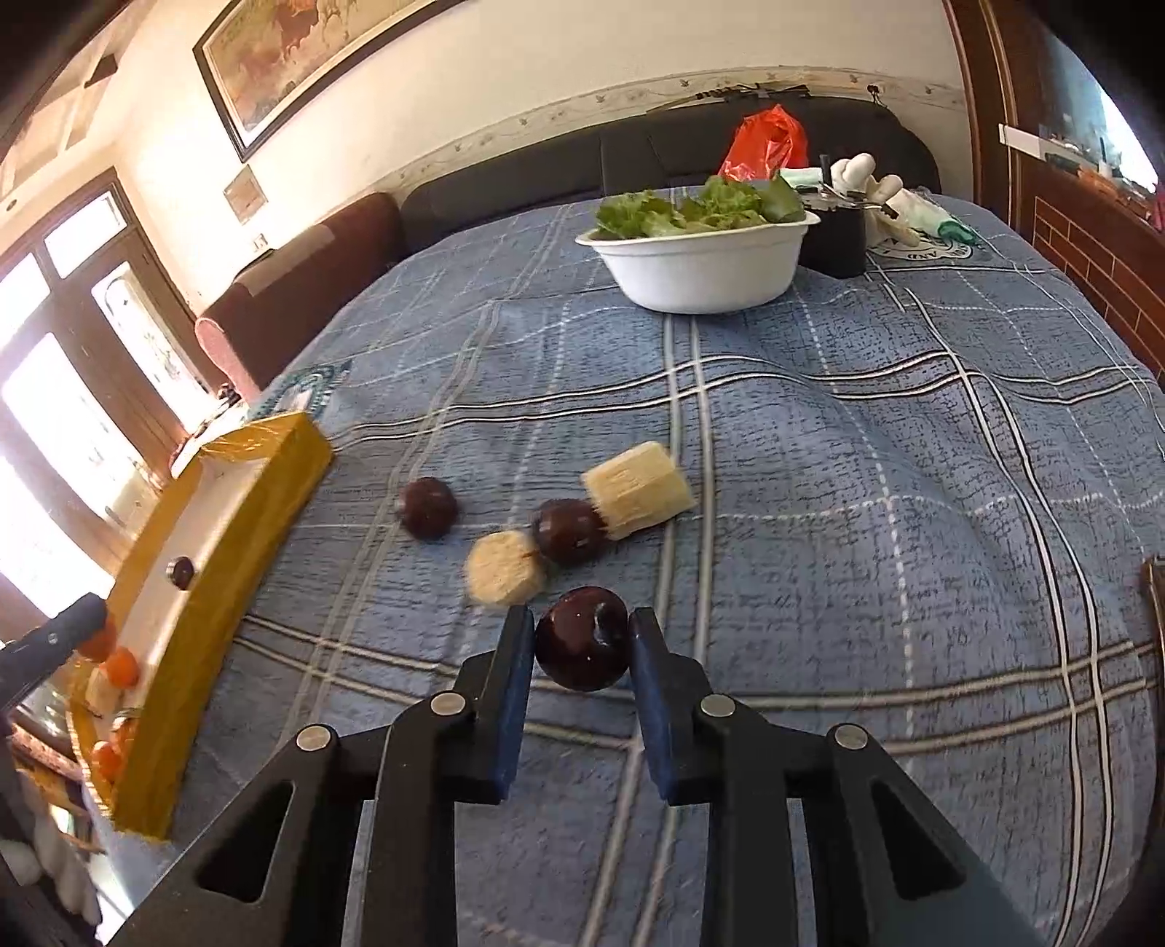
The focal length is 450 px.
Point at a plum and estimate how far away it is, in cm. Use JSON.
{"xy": [582, 639], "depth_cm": 10.8}
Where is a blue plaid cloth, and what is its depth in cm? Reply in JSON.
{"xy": [874, 451], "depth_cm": 14.7}
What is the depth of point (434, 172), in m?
1.393
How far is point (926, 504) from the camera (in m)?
0.128
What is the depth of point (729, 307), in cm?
22.4
